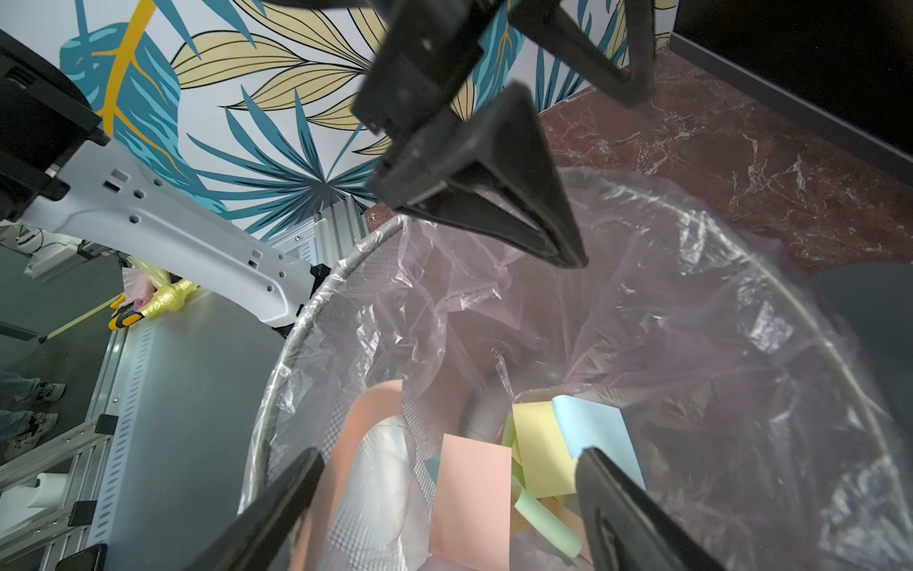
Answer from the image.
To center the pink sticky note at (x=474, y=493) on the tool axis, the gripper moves 0.02 m right and 0.13 m down.
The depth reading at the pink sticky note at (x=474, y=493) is 0.22 m.
